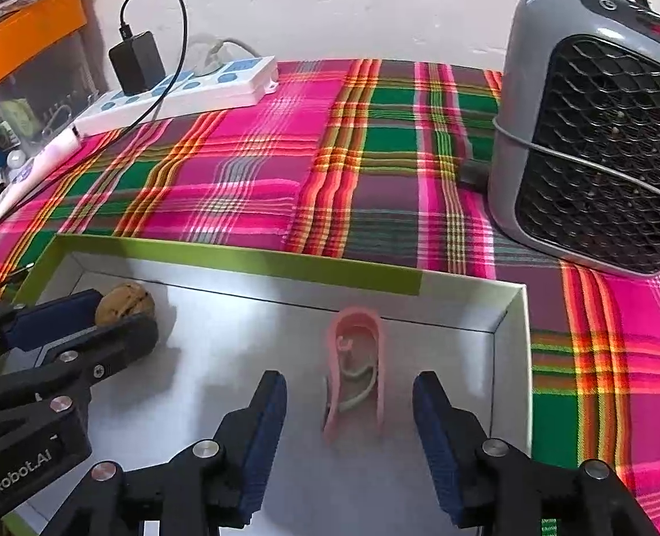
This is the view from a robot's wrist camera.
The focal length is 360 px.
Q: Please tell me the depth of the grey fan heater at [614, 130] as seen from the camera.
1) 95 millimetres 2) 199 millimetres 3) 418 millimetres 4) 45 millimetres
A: 1
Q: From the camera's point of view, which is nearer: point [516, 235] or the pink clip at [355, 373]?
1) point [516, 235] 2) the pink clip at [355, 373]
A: 2
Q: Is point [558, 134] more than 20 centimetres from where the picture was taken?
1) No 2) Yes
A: 1
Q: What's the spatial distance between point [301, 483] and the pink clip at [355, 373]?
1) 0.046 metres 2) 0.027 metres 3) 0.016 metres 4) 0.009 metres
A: 1
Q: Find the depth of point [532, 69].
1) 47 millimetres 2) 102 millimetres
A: 2
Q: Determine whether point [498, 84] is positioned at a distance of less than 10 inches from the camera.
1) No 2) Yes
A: 1
